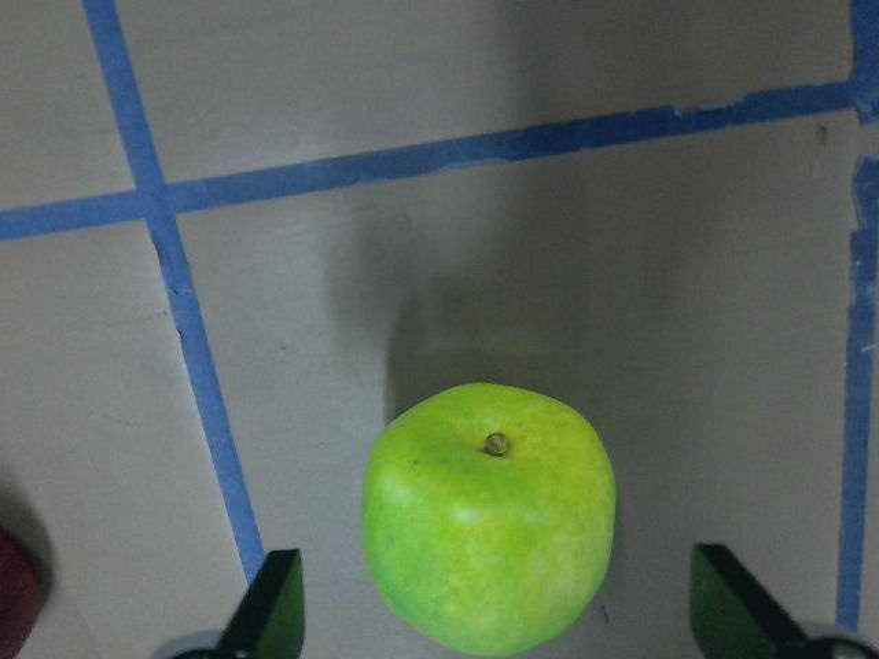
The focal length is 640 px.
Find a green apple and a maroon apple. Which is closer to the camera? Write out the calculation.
Green apple: pixel (489, 486), depth ≈ 17.4 cm
Maroon apple: pixel (19, 577), depth ≈ 24.2 cm
Depths: 17.4 < 24.2
Answer: green apple
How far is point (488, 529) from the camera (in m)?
0.168
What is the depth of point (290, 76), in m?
0.201
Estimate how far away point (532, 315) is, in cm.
22.5
